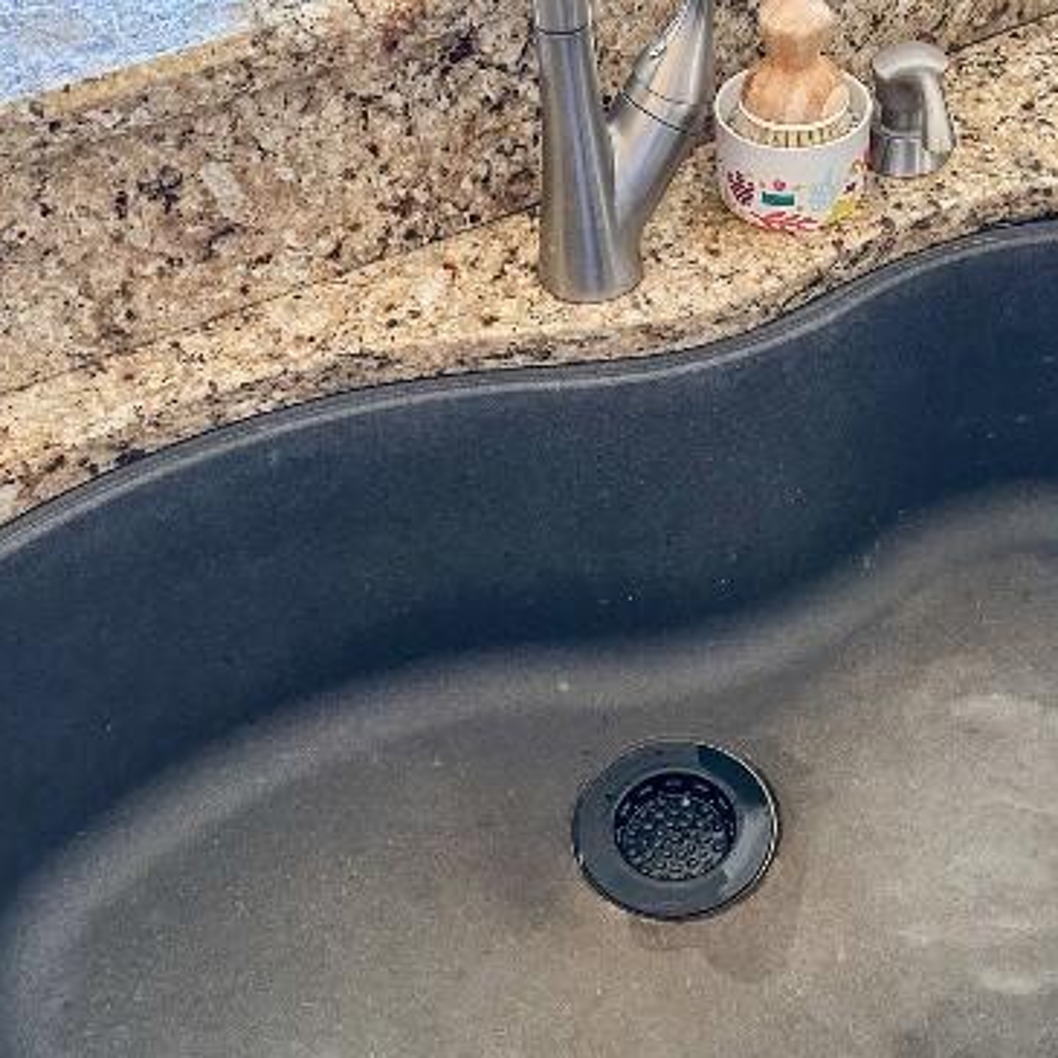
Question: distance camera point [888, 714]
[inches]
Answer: 52.1 in

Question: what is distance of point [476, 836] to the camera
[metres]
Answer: 1.257 m

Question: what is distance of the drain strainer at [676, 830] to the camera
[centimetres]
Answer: 126.5 cm

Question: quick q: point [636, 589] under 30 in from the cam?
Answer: no

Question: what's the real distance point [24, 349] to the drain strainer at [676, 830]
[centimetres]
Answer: 45.0 cm

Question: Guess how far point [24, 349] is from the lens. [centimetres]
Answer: 116.2 cm

